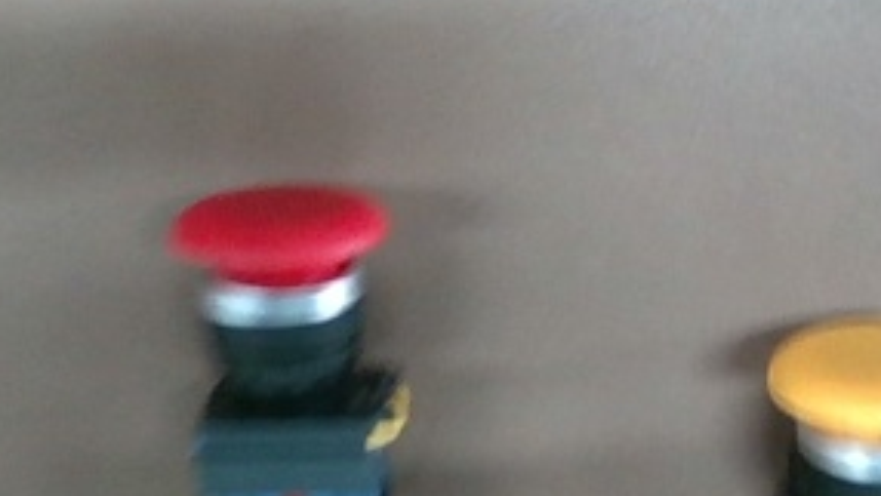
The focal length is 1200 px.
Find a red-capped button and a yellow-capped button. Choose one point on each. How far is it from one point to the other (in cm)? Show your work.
Red-capped button: pixel (257, 235), depth ≈ 21.1 cm
Yellow-capped button: pixel (867, 380), depth ≈ 21.5 cm
Gap in the image plane ≈ 11.2 cm
Depth gap = 21.5 − 21.1 = 0.4 cm
Total distance = √(gap in the image plane² + depth gap²) = √(11.2² + 0.4²) = 11.2 cm
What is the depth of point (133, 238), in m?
0.235
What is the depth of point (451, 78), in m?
0.227
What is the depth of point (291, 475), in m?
0.219
